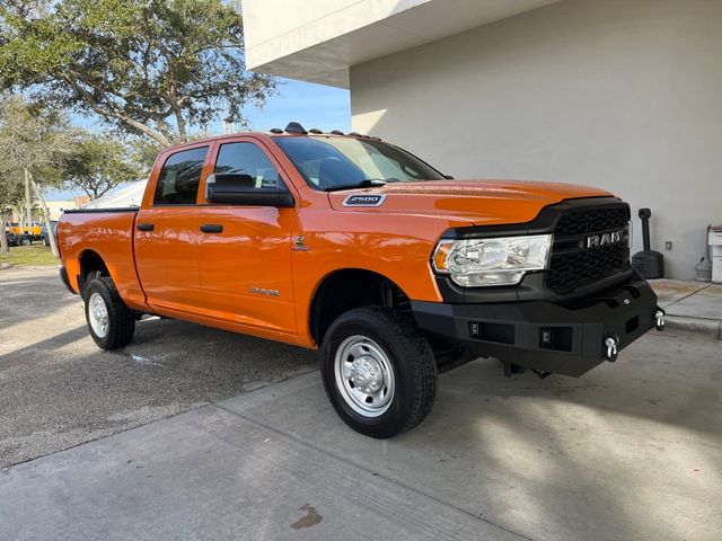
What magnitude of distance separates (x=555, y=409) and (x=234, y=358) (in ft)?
10.0

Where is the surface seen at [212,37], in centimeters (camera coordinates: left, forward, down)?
(502, 1903, -789)

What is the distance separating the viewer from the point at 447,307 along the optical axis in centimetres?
303

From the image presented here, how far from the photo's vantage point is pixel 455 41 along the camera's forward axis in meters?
10.2

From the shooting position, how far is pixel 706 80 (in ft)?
25.5

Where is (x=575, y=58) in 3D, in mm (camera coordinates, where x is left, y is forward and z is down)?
(-3336, 8727, -3301)

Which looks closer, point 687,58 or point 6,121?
point 687,58

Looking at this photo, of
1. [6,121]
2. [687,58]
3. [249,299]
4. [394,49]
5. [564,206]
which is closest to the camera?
[564,206]

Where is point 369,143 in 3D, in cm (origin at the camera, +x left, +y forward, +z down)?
(-7, 493, -111)

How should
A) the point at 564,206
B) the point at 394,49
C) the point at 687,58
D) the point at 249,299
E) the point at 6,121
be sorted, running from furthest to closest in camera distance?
the point at 6,121
the point at 394,49
the point at 687,58
the point at 249,299
the point at 564,206

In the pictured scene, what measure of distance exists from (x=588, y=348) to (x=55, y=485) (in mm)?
2986

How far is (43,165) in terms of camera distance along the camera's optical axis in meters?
25.9

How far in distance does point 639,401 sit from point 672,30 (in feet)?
20.6

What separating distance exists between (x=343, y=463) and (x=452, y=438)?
75 cm

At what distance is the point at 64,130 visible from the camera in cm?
2659

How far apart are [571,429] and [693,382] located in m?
1.53

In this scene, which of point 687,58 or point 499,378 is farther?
point 687,58

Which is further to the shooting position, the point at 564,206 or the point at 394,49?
the point at 394,49

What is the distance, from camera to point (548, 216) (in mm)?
3023

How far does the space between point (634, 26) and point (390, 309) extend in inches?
282

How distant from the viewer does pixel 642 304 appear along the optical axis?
3529 millimetres

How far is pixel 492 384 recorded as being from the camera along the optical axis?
4.54 m

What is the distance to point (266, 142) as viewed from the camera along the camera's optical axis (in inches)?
169
